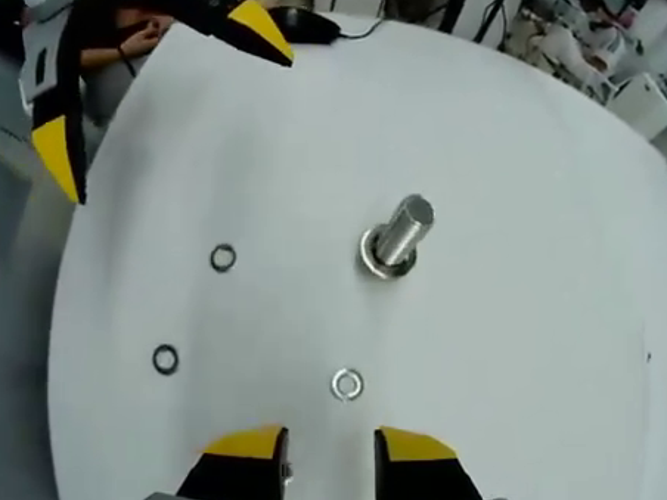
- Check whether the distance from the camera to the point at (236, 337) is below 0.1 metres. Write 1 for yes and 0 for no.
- 0
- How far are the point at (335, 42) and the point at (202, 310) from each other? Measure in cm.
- 32.5 centimetres
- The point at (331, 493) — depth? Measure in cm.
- 13.9 centimetres
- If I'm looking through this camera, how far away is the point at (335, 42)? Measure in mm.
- 310 millimetres
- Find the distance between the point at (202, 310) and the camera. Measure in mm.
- 174 millimetres
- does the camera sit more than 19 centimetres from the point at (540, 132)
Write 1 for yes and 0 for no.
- 1
